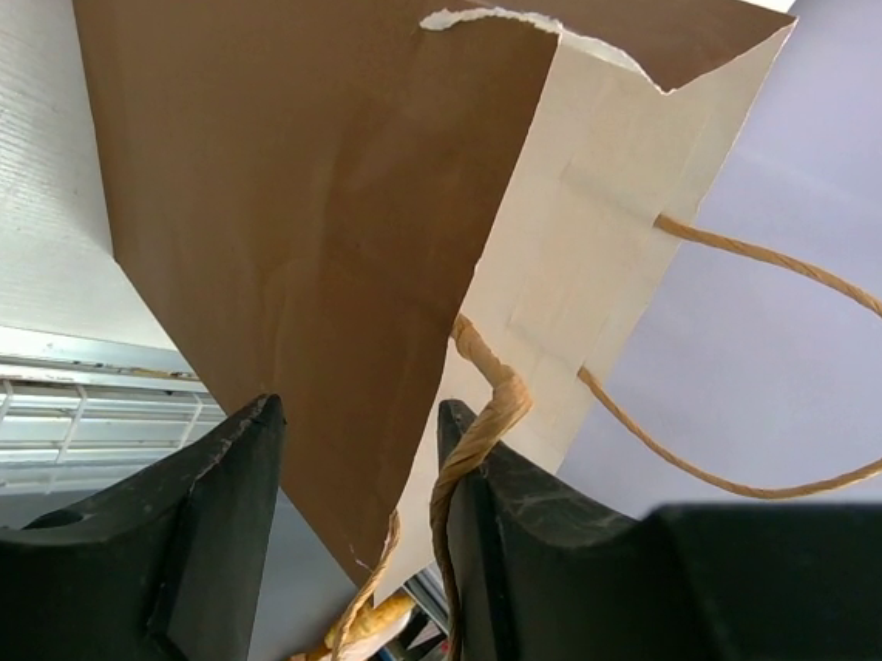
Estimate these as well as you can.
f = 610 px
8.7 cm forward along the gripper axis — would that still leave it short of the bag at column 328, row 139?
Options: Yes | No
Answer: No
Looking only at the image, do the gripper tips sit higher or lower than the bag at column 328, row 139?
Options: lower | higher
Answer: lower
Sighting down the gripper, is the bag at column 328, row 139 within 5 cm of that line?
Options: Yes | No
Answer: Yes
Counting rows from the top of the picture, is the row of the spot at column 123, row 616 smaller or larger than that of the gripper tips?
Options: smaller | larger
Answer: larger
